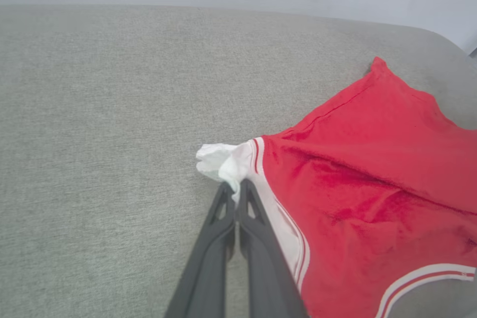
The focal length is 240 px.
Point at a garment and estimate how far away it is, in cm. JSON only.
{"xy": [396, 196], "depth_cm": 25.5}
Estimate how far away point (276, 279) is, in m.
0.061
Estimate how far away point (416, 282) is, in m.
0.226
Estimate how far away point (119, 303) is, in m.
0.170
